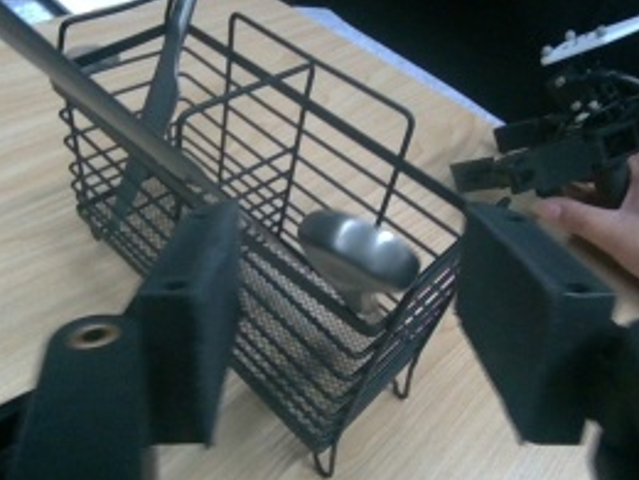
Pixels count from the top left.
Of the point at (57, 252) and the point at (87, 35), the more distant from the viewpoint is the point at (87, 35).
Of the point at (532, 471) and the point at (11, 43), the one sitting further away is the point at (532, 471).
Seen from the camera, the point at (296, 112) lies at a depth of 0.47 meters.
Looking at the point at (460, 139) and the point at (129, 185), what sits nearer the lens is the point at (129, 185).
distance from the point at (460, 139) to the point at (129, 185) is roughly 0.32 meters
